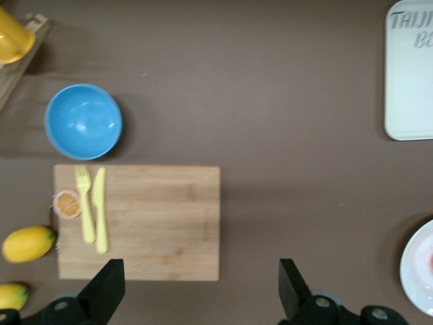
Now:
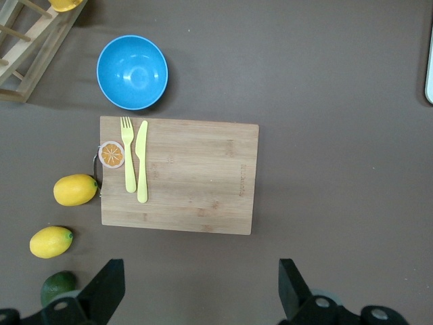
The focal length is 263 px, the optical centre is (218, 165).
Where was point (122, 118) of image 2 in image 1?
[77, 166]
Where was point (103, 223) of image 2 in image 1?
[61, 276]
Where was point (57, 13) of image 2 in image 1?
[3, 64]
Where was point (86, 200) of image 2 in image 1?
[40, 255]
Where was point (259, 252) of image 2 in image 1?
[229, 298]
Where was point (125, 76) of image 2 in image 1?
[77, 125]
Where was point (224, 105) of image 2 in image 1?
[184, 148]
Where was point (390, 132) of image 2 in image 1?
[354, 168]
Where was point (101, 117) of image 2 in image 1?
[56, 166]
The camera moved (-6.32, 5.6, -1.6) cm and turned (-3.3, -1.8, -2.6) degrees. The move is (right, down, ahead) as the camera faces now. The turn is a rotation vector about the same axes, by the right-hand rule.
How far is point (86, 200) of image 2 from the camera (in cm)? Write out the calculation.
Match in image 1: (40, 255)
Lens distortion: small
With the camera's turn undone = (40, 255) rotated by (3.3, 1.8, 2.6) degrees = (51, 229)
Parallax in x = 51 − 86 = -35 px
Pixels from centre = 51 − 218 = -167 px
Depth = (focal length × move right − pixels from centre × move ahead) ÷ parallax = (263 × (-6.32) − (-167) × (-1.6)) ÷ (-35) = (-1662.16 − 267.2) ÷ (-35) = -1929.36 ÷ (-35) = 55.1 cm
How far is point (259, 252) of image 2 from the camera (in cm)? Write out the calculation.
Match in image 1: (229, 298)
Lens distortion: small
With the camera's turn undone = (229, 298) rotated by (3.3, 1.8, 2.6) degrees = (231, 280)
Parallax in x = 231 − 259 = -28 px
Pixels from centre = 231 − 218 = 13 px
Depth = (focal length × move right − pixels from centre × move ahead) ÷ parallax = (263 × (-6.32) − 13 × (-1.6)) ÷ (-28) = (-1662.16 − (-20.8)) ÷ (-28) = -1641.36 ÷ (-28) = 58.6 cm
